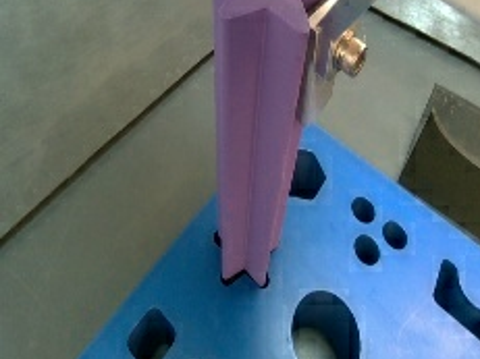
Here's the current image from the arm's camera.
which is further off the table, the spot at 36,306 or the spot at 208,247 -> spot at 208,247
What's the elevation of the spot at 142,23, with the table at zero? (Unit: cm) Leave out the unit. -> 5.2
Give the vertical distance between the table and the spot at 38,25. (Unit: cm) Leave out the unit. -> 8.2
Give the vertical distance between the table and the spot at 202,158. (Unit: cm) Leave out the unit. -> 0.0
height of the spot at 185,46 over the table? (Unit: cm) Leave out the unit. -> 1.9
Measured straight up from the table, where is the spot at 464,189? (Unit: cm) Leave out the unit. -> 3.1
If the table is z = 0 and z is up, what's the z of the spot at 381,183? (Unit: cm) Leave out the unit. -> 4.9
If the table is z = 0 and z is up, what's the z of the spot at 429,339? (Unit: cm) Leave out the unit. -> 4.9
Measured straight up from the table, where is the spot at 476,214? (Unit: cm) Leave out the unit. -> 1.8
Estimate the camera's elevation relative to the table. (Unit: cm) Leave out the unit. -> 25.1
